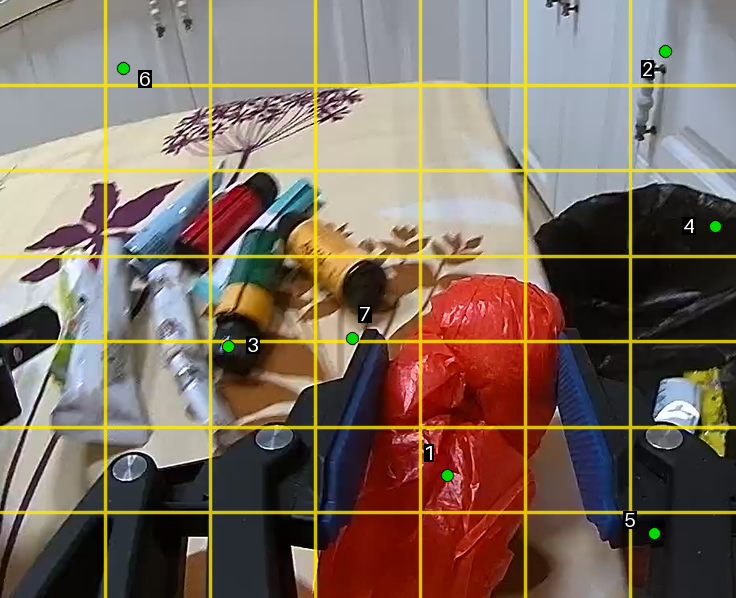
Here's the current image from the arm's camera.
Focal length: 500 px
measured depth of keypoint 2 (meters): 0.49
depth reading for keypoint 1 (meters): 0.10
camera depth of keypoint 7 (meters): 0.21
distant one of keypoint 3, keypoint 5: keypoint 3
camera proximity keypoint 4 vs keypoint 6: keypoint 4
